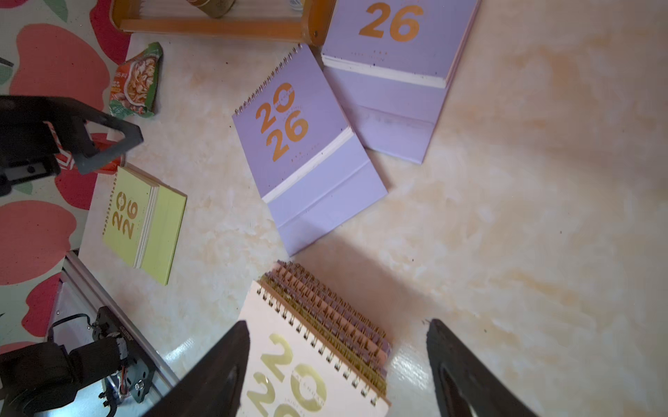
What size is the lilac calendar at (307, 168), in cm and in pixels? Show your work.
Real span ≈ 21.5 cm
Edge pixels: (262, 83), (338, 224)
Span in pixels = √((338 - 262)² + (224 - 83)²) = 160 px
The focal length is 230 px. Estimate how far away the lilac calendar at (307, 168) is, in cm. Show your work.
Distance from the camera = focal length × real span / span in pixels = 230 × 21.5 / 160 = 30.9 cm
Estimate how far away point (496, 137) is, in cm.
21.9
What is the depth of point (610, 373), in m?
0.182
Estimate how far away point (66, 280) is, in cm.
57.6
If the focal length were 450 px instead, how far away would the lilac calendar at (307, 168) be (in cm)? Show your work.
Distance from the camera = focal length × real span / span in pixels = 450 × 21.5 / 160 = 60.5 cm
